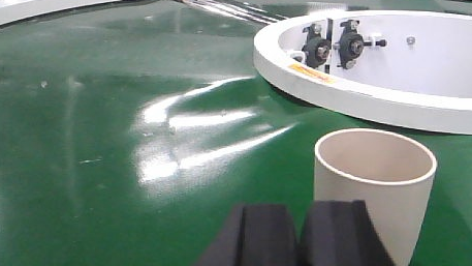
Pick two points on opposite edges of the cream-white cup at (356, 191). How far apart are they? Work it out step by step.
Actual size ≈ 7.0 cm
Edges: (314, 180), (425, 210)
Size in the image = sqrt((425 - 314)^2 + (210 - 180)^2) = 115 px
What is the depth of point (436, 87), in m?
1.164
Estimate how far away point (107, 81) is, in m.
0.719
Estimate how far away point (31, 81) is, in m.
0.699
